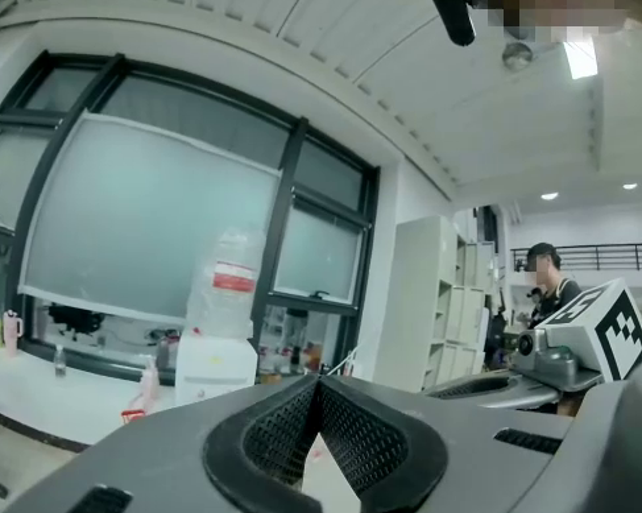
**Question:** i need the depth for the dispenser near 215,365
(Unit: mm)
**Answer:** approximately 600 millimetres

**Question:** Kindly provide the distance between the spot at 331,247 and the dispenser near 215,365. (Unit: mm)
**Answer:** approximately 1299 millimetres

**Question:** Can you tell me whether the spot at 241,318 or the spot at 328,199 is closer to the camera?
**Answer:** the spot at 241,318

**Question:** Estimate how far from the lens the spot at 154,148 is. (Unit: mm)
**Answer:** approximately 1023 millimetres

